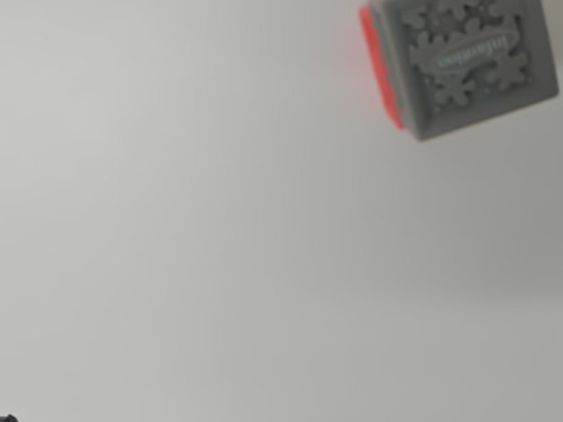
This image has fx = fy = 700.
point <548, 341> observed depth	16.0 inches.
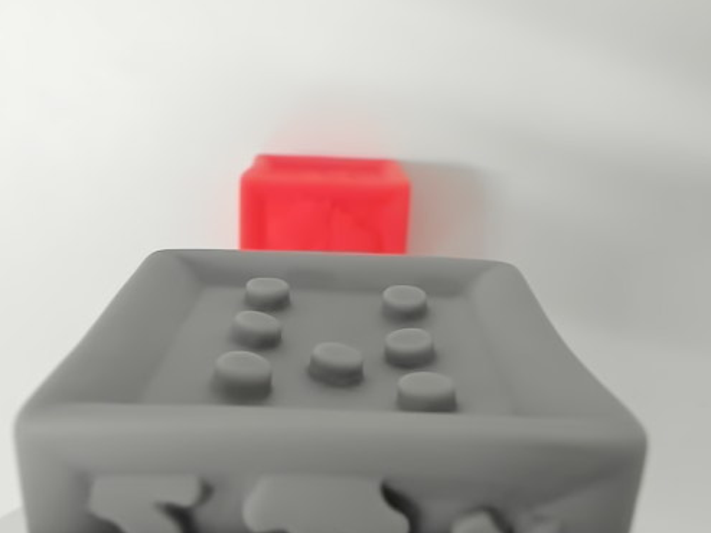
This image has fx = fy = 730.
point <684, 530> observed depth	13.0 inches.
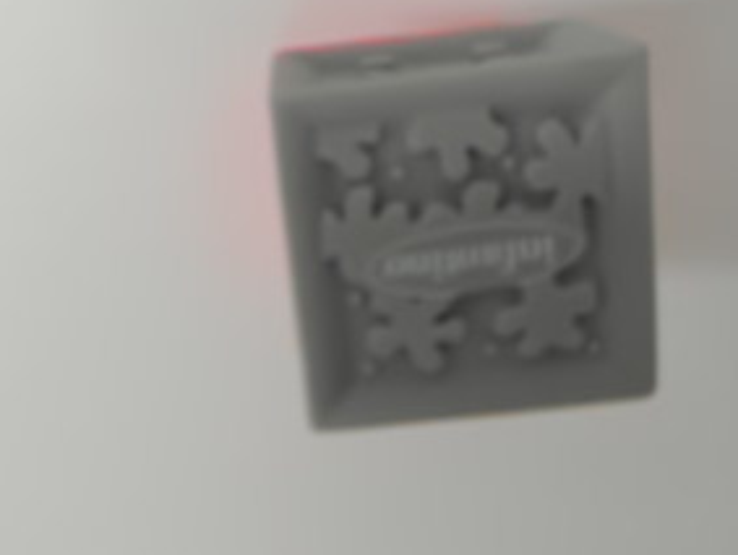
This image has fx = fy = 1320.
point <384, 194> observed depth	8.0 inches.
